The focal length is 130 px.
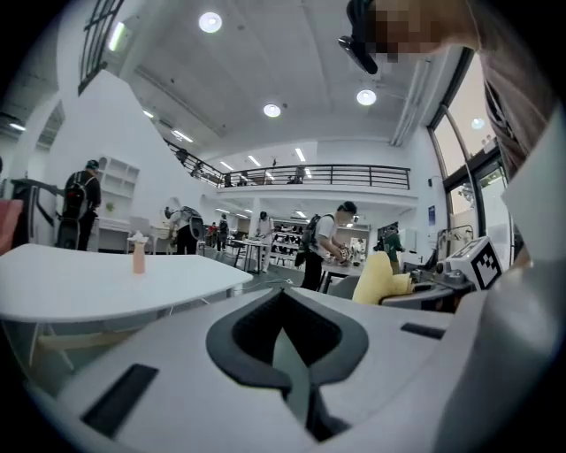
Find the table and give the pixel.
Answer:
(105, 287)

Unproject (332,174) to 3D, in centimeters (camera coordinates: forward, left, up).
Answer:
(431.1, -172.8, 174.4)

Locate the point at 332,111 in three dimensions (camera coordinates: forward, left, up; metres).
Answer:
(3.912, -1.860, 4.258)

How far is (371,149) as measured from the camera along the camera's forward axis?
12.879 ft

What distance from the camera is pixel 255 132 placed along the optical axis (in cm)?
538.9

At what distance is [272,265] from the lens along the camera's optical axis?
14.726 feet

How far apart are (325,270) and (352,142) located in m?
5.100

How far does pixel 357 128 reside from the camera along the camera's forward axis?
12.997 feet

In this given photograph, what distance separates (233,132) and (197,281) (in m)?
7.508

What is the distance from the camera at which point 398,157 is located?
3.529 metres

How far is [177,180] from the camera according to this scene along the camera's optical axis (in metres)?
2.935

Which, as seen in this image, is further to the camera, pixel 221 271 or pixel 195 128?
pixel 195 128

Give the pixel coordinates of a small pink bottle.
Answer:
(139, 256)

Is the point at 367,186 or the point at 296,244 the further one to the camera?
the point at 296,244

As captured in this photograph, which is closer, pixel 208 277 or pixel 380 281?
pixel 380 281

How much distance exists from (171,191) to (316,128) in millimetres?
5422

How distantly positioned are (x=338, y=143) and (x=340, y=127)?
641 millimetres

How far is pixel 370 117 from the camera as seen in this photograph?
361.4 cm

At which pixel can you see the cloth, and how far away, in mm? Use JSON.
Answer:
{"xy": [375, 276], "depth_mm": 173}

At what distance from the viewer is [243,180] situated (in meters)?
6.017
